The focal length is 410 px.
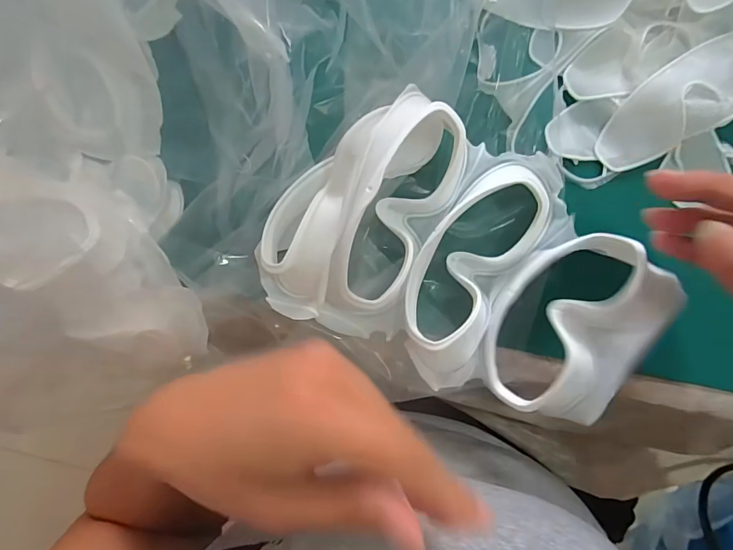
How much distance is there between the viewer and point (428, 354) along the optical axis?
0.29 m

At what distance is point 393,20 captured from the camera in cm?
28.2

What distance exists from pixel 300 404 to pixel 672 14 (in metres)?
0.33

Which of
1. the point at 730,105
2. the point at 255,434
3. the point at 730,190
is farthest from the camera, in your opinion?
the point at 730,105

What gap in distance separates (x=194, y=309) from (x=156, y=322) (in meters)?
0.03

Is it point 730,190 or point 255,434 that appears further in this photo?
point 730,190

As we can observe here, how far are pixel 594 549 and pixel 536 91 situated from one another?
28.2 centimetres

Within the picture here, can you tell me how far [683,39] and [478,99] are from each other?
136mm

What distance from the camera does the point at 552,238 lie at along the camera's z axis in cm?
28.4

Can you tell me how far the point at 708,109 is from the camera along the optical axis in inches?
10.18

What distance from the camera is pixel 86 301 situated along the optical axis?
24.1 cm

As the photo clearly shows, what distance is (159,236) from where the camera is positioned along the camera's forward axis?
294mm

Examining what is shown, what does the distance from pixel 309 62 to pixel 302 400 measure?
0.567 ft

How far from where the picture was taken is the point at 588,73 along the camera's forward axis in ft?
0.92

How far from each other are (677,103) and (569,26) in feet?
0.28

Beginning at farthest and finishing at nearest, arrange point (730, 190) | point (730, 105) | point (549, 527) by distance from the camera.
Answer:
point (730, 105), point (549, 527), point (730, 190)

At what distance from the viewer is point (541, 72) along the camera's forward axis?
0.28 meters

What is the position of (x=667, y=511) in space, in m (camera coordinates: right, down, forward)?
(0.509, 0.400, 0.697)

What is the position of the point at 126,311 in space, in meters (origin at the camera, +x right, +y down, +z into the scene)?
(-0.146, 0.022, 0.250)

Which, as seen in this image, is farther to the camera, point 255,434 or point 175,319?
point 175,319

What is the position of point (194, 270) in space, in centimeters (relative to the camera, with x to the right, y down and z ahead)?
(-12.2, -0.3, 29.2)

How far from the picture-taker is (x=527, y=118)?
11.31 inches
